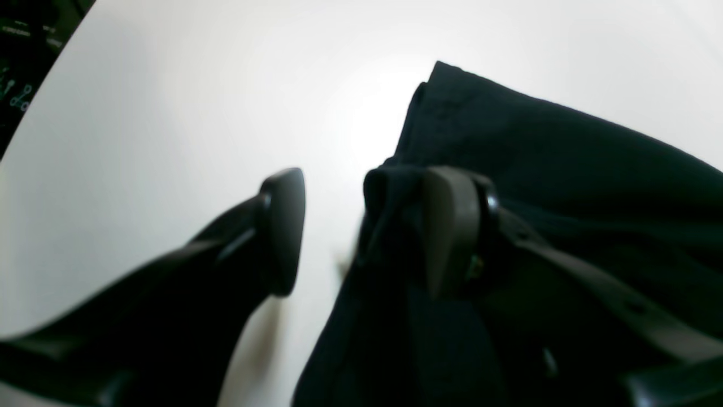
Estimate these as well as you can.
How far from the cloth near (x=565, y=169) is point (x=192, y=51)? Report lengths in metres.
0.257 m.
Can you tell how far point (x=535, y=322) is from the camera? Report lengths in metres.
0.069 m.
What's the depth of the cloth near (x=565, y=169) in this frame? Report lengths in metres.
0.174 m.
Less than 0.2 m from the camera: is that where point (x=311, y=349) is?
Yes.
